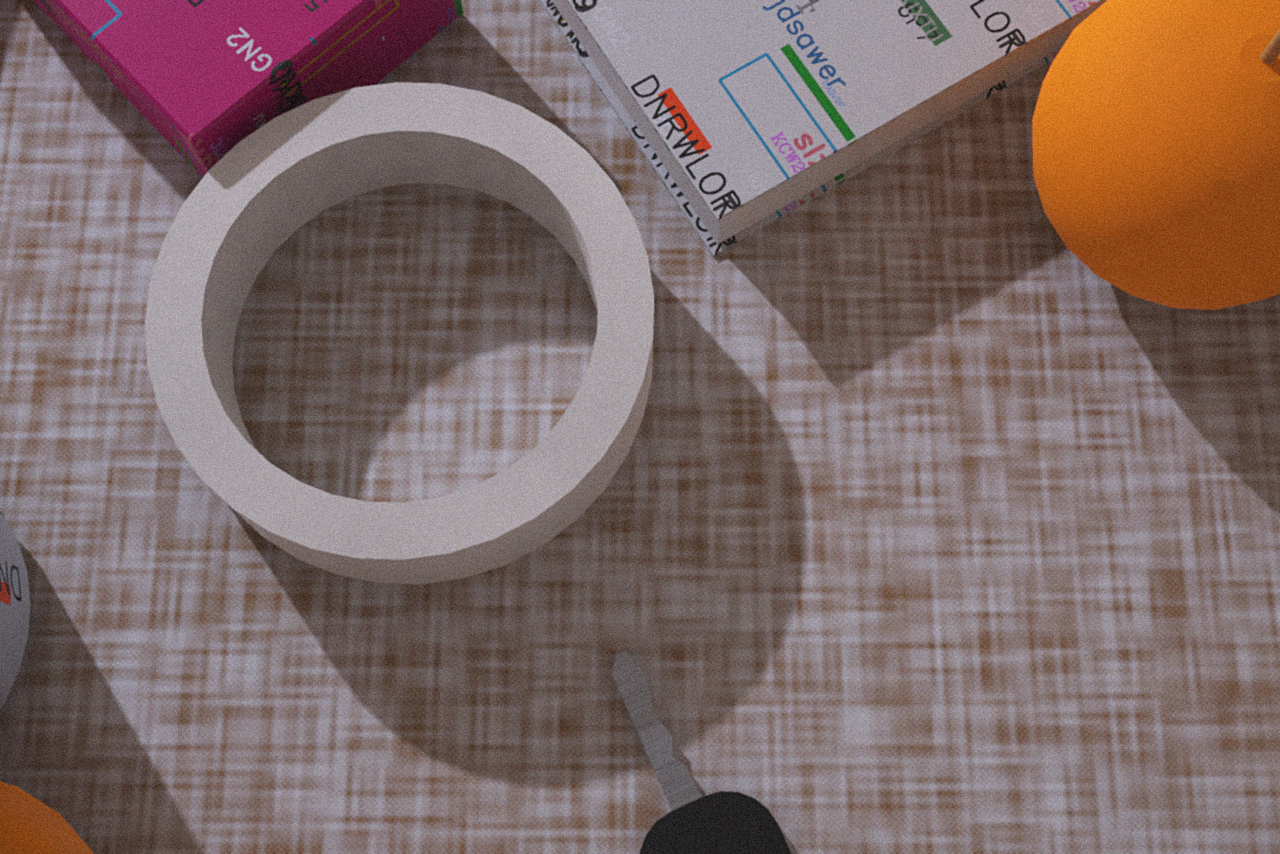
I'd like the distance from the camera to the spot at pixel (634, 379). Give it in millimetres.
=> 298 millimetres
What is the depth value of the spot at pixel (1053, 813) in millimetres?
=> 299 millimetres
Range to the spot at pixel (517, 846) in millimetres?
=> 297 millimetres
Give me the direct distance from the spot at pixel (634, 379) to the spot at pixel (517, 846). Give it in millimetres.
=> 91 millimetres
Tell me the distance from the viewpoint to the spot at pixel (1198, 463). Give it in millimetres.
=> 318 millimetres
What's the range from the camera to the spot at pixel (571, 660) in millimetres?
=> 307 millimetres
